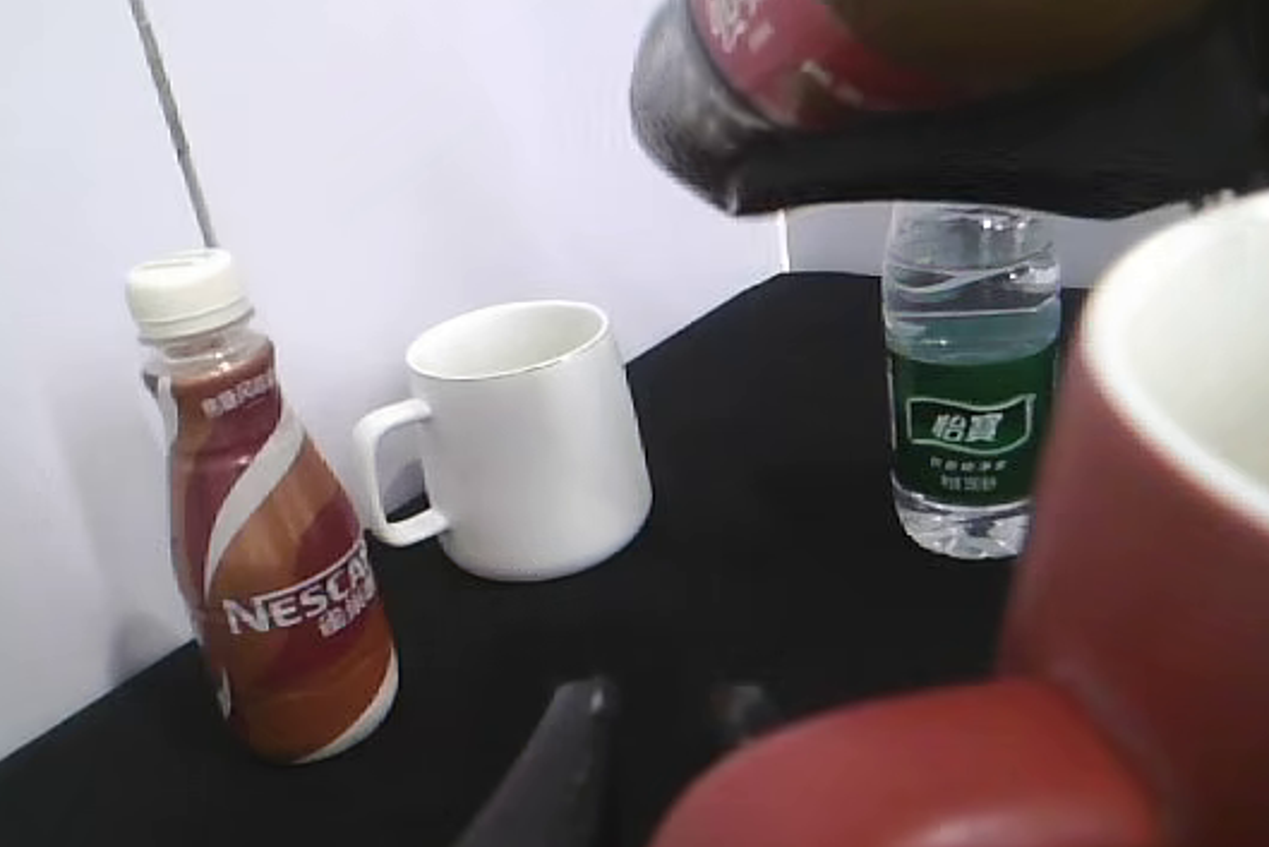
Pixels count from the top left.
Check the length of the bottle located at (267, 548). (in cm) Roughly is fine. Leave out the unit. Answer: 16
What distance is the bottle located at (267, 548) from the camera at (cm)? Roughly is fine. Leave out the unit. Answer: 35
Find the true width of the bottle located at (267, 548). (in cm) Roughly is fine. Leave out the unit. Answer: 5
